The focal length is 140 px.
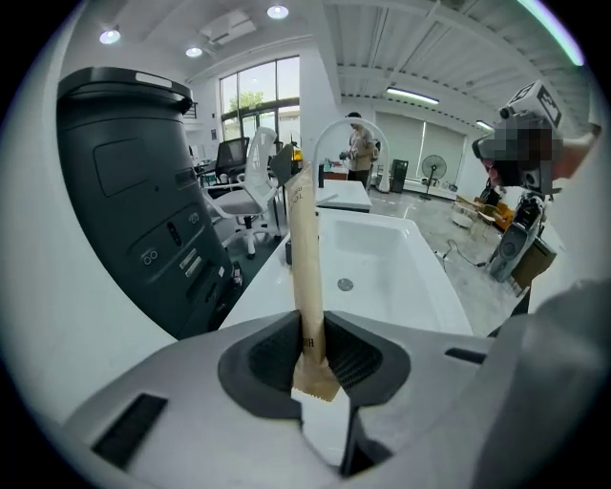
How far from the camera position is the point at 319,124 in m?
3.66

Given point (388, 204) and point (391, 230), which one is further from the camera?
point (388, 204)

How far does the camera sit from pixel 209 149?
432.9 cm

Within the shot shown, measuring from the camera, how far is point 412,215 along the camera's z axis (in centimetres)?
290.2

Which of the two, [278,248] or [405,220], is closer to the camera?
[278,248]

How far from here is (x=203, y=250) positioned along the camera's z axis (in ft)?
1.71

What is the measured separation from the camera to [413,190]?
4.40m

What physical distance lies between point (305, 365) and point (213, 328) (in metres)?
0.63

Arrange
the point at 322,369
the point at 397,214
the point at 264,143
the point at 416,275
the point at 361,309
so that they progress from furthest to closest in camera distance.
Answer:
the point at 397,214 > the point at 264,143 > the point at 361,309 > the point at 416,275 > the point at 322,369

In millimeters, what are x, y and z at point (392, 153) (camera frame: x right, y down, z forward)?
(2890, -3037, 3999)

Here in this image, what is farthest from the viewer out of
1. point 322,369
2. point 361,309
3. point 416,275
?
point 361,309

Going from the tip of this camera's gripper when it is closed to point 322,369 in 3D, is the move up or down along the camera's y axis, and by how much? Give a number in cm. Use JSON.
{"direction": "down", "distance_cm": 4.9}

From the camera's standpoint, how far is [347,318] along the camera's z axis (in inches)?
3.56

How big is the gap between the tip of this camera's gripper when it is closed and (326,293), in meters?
0.40

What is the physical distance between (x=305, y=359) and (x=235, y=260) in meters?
1.11

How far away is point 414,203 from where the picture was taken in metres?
3.54

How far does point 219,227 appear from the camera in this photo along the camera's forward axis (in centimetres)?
152.2

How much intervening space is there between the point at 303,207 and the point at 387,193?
511.5 centimetres

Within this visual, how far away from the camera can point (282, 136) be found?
4.14m

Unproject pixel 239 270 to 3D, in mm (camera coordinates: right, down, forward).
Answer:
(-428, 176, 844)

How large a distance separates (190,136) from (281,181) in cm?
578.9

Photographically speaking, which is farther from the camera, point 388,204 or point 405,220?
point 388,204

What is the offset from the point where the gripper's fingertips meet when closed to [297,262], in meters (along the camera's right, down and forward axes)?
(-0.016, -0.038, 0.002)

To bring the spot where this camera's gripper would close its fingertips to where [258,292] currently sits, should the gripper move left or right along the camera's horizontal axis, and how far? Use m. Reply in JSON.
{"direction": "left", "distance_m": 0.105}

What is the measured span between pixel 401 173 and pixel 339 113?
278.9 centimetres

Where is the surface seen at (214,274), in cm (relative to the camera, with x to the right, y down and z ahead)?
(-42.2, 14.5, 57.9)

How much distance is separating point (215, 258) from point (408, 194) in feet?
18.64
